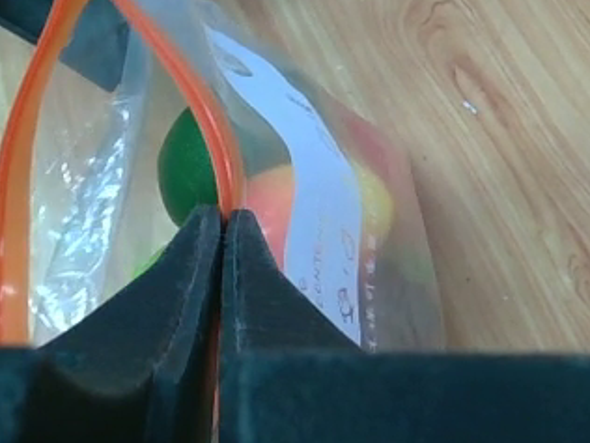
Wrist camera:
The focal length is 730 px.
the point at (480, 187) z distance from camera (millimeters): 408
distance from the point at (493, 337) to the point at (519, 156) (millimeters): 101
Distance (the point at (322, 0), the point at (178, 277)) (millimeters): 376
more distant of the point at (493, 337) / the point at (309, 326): point at (493, 337)
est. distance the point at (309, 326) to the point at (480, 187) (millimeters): 336
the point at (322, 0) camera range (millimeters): 449
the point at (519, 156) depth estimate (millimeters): 410
